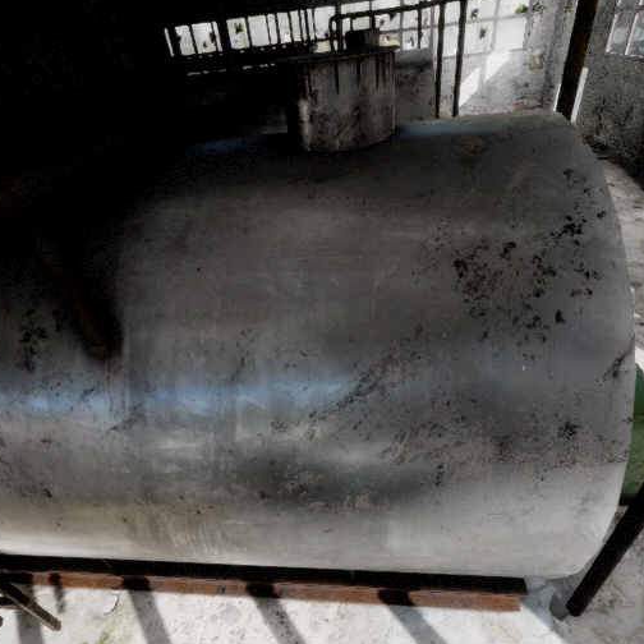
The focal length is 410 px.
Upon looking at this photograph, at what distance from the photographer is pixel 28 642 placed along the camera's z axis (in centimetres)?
378

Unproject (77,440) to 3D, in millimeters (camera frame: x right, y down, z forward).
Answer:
(-1365, 664, 2275)

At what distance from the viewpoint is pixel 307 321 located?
2.07 m

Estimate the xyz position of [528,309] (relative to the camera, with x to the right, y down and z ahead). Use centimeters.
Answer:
(97, -5, 192)

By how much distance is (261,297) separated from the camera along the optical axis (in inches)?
83.7

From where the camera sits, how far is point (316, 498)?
2.20m

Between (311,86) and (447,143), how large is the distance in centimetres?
85

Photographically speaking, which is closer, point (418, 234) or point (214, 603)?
point (418, 234)

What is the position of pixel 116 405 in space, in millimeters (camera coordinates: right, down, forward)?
(-1110, 458, 2214)

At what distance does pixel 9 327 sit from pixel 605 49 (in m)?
18.4

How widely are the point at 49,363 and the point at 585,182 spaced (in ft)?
9.82

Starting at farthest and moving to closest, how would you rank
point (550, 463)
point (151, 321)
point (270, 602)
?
point (270, 602), point (151, 321), point (550, 463)

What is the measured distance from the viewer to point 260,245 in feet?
7.23

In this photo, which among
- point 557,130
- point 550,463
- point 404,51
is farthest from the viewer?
point 404,51

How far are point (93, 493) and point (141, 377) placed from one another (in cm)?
84

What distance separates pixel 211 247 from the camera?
2.25 meters

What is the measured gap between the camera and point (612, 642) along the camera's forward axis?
3.28 meters

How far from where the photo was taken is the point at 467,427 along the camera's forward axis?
1.97m

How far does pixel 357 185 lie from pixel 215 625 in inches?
159

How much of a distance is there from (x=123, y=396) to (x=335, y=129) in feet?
6.36

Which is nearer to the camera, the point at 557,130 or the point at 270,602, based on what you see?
the point at 557,130

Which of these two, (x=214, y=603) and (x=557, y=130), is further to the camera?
(x=214, y=603)

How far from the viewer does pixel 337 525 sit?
229 cm
